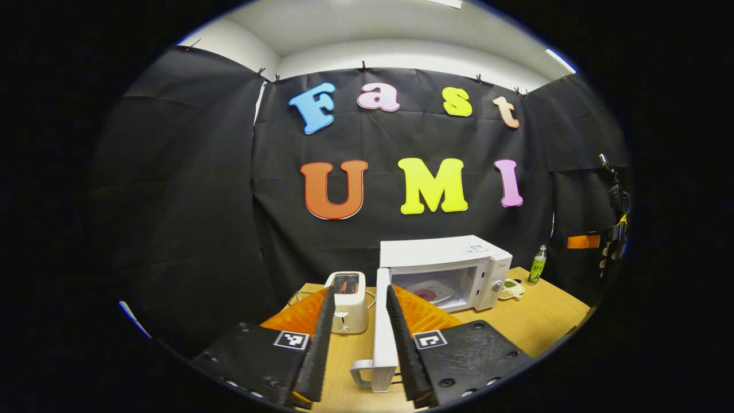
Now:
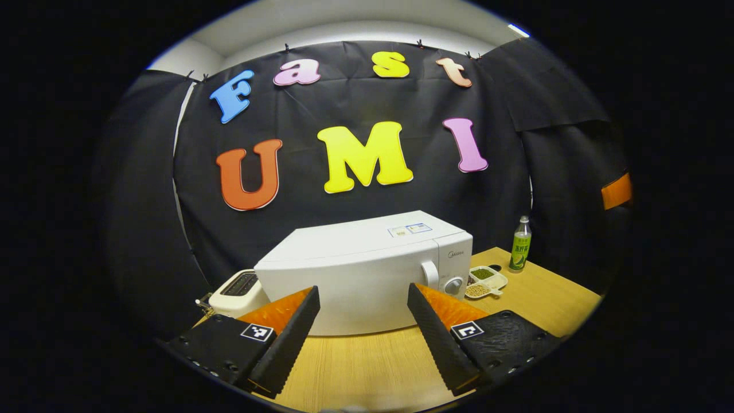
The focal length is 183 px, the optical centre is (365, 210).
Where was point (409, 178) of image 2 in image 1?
[465, 207]
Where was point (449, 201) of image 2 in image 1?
[491, 228]
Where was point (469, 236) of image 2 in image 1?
[510, 256]
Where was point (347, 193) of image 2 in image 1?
[418, 215]
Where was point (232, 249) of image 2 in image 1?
[309, 252]
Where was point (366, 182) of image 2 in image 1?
[433, 208]
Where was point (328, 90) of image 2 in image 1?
[407, 121]
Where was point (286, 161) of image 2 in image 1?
[369, 181]
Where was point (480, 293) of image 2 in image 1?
[507, 296]
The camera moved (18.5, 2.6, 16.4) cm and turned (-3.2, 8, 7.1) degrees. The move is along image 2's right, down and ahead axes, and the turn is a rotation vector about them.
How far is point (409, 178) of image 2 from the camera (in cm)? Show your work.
Match in image 1: (465, 207)
Lens distortion: too large to triangulate
Depth ≈ 66.1 cm
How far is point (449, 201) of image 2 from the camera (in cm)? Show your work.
Match in image 1: (491, 228)
Lens distortion: too large to triangulate
Depth ≈ 67.1 cm
